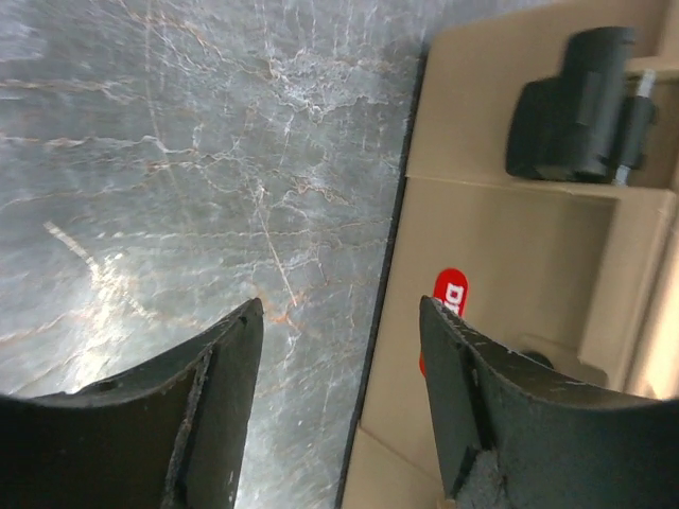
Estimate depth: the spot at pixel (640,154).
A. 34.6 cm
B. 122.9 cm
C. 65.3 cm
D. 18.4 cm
D
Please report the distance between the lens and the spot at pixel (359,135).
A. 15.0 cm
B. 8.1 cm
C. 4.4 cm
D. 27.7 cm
D
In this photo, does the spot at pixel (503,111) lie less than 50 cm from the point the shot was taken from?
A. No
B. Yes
B
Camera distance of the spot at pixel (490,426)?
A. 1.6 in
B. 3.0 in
B
